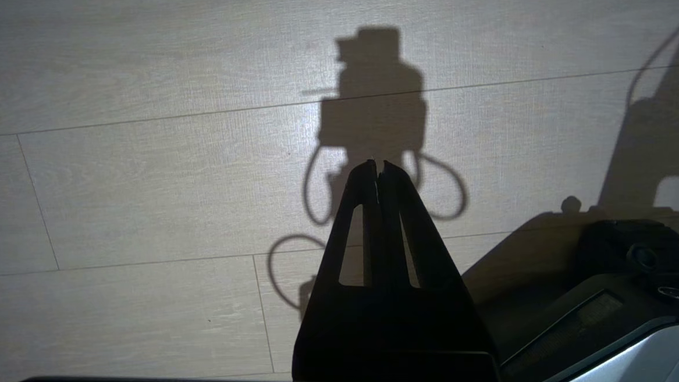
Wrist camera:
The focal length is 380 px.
Of the spot at pixel (48, 259) and the spot at pixel (422, 41), which is a longer way from the camera? Answer in a sentence.
Ranking the spot at pixel (48, 259) and the spot at pixel (422, 41) by depth, the farther comes out as the spot at pixel (48, 259).

Report the depth value at the spot at pixel (7, 352). (in inches) Answer in a sentence.
The z-distance from the camera to the spot at pixel (7, 352) is 23.4 in.

closer one? the spot at pixel (178, 222) / the spot at pixel (581, 335)
Answer in a sentence.
Between the spot at pixel (581, 335) and the spot at pixel (178, 222), the nearer to the camera turns out to be the spot at pixel (581, 335).

Tell me the distance between the spot at pixel (581, 335) and the spot at pixel (178, 222). (in inches) Answer in a sentence.
The segment joining the spot at pixel (581, 335) and the spot at pixel (178, 222) has a length of 18.7 in.

Measure the spot at pixel (422, 41) to the spot at pixel (48, 259), straight line. (in inches) Answer in a sentence.
A straight line from the spot at pixel (422, 41) to the spot at pixel (48, 259) would be 23.5 in long.

